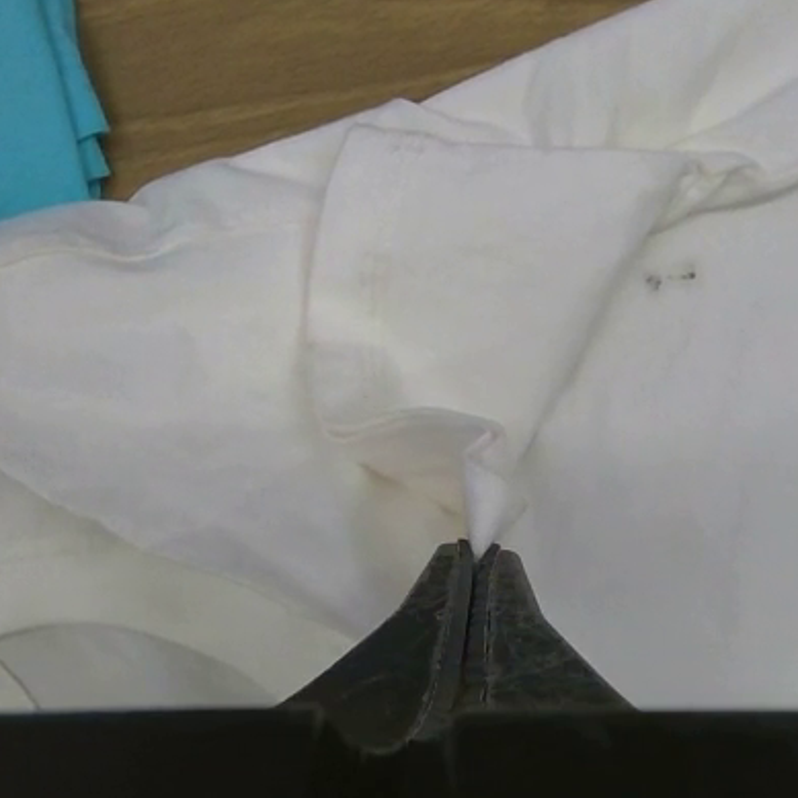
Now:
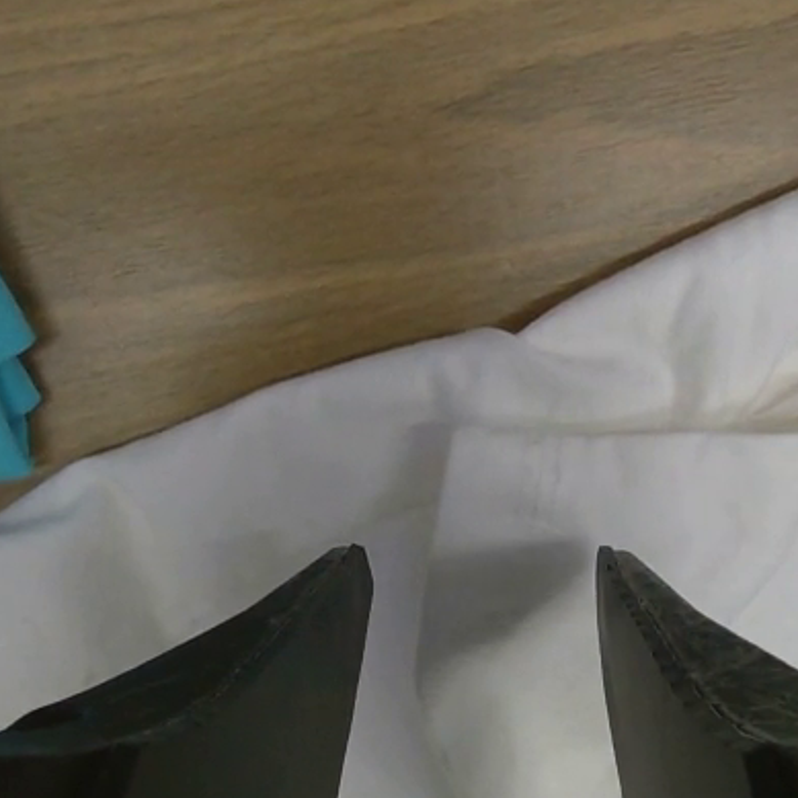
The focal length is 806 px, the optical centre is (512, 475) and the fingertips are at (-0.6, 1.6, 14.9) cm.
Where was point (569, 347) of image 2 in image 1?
[453, 112]
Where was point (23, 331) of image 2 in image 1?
[102, 120]
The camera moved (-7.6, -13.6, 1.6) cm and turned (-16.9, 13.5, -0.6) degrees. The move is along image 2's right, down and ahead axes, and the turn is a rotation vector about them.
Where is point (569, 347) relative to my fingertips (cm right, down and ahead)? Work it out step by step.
Match in image 1: (453, 112)
Lens distortion: small
Corrected for the turn = (453, 112) rotated by (16.9, -13.5, 0.6) degrees = (224, -264)
Disparity in y = -264 − 347 = -611 px
Pixels from centre = -264 − 475 = -739 px
Depth = (focal length × move down − pixels from centre × move ahead) ÷ disparity = (806 × (-13.6) − (-739) × 1.6) ÷ (-611) = (-10961.6 − (-1182.4)) ÷ (-611) = -9779.2 ÷ (-611) = 16.0 cm
Right of the camera = (x − centre x) × depth ÷ focal length = (569 − 512) × 16.0 ÷ 806 = 1.1 cm
Down from the camera = (y − centre y) × depth ÷ focal length = (347 − 475) × 16.0 ÷ 806 = -2.5 cm
Offset = (right, down, depth) − fingertips = (1.1, -2.5, 16.0) − (-0.6, 1.6, 14.9) = (1.7, -4.1, 1.1) cm
Between the fingers? no
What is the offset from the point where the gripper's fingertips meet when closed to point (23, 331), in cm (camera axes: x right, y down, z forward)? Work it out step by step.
Match in image 1: (102, 120)
Lens distortion: small
Corrected for the turn = (102, 120) rotated by (16.9, -13.5, 0.6) degrees = (-315, -346)
Disparity in y = -346 − 331 = -677 px
Pixels from centre = -346 − 475 = -821 px
Depth = (focal length × move down − pixels from centre × move ahead) ÷ disparity = (806 × (-13.6) − (-821) × 1.6) ÷ (-677) = (-10961.6 − (-1313.6)) ÷ (-677) = -9648 ÷ (-677) = 14.3 cm
Right of the camera = (x − centre x) × depth ÷ focal length = (23 − 512) × 14.3 ÷ 806 = -8.7 cm
Down from the camera = (y − centre y) × depth ÷ focal length = (331 − 475) × 14.3 ÷ 806 = -2.6 cm
Offset = (right, down, depth) − fingertips = (-8.7, -2.6, 14.3) − (-0.6, 1.6, 14.9) = (-8.1, -4.2, -0.6) cm
Between the fingers? no
